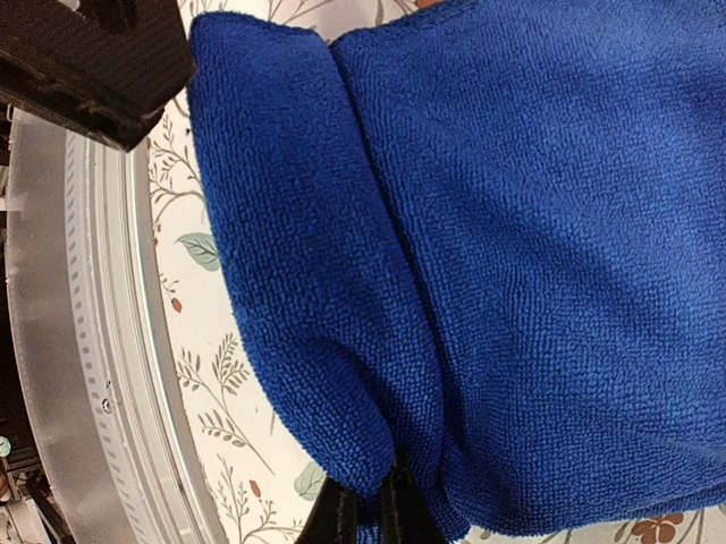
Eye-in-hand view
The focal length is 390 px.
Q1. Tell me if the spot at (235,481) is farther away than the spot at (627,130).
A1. yes

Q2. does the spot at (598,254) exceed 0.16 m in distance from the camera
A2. no

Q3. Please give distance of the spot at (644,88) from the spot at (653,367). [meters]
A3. 0.062 m

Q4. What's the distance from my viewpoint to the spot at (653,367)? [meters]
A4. 0.065 m

